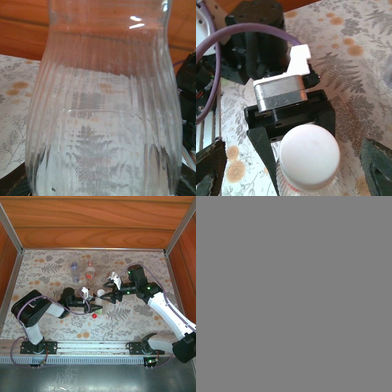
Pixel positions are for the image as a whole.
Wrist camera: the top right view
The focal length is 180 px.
Query: In the wrist camera's image, what's the vertical gap between the white cap at 310,155 and the gripper's pointing direction, in inches?
Result: 0.5 down
Query: How much more forward travel do the fingers need to be level with the white cap at 310,155, in inches?
Result: 0.2
Query: Which way should I jog the tool to line it up with the white cap at 310,155, left or right?
Result: right
